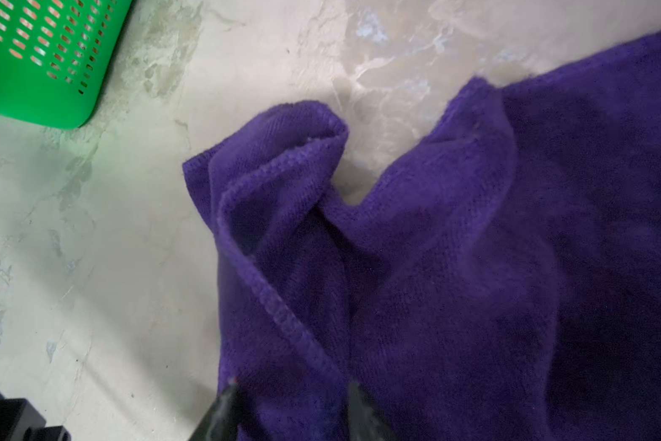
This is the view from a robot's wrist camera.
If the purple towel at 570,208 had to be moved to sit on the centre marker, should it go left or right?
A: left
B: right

A

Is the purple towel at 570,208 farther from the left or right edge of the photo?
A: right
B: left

B

